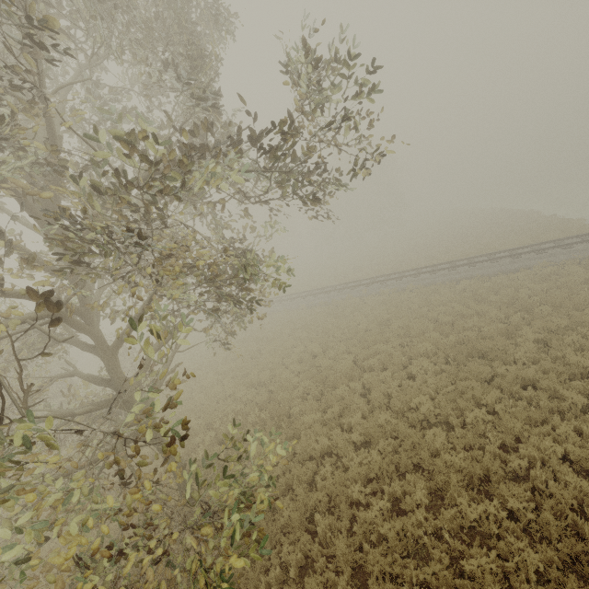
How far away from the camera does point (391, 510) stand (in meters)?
6.93

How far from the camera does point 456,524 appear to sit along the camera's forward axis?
19.7 feet

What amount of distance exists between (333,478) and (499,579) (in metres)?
4.03

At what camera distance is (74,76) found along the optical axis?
755cm

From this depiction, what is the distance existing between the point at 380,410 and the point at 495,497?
3.62 metres

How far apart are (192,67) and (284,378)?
36.8ft

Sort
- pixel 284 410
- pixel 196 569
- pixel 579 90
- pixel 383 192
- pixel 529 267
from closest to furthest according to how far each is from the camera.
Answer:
pixel 196 569 < pixel 284 410 < pixel 529 267 < pixel 383 192 < pixel 579 90

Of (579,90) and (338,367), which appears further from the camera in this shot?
(579,90)

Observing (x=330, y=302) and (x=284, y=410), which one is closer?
(x=284, y=410)

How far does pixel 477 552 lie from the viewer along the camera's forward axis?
5.40m

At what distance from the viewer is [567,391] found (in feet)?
26.2

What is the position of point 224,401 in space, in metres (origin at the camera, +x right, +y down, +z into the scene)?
(-3.49, 5.31, 14.58)

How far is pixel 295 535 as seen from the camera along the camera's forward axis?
710cm

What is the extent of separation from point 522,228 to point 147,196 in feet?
99.2

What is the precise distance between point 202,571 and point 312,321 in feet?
54.8

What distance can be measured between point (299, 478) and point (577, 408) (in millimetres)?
7506

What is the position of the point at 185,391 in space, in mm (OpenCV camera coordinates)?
(-6041, 5378, 16312)

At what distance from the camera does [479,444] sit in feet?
25.4

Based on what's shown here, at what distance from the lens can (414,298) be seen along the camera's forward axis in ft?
59.8

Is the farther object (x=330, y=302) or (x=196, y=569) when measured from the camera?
(x=330, y=302)

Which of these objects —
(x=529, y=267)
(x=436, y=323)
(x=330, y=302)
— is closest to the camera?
(x=436, y=323)

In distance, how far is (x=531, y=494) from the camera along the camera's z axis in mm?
6016
